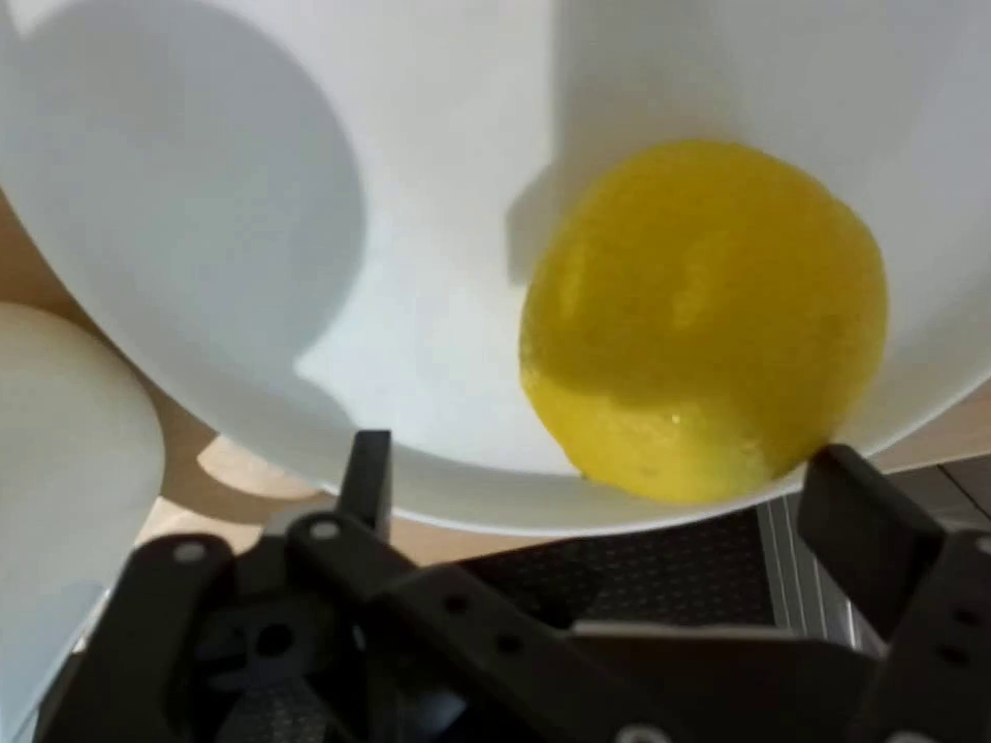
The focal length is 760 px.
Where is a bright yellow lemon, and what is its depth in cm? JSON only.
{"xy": [704, 319], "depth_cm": 14.2}
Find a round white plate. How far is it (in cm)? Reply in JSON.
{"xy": [425, 257], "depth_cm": 18.8}
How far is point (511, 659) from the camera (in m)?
0.082
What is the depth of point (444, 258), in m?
0.188
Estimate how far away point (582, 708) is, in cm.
7.2
